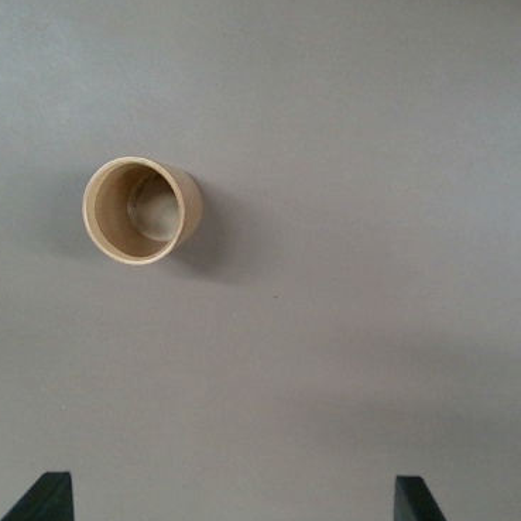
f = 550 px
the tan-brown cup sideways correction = Left 12 cm
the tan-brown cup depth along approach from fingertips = 39 cm
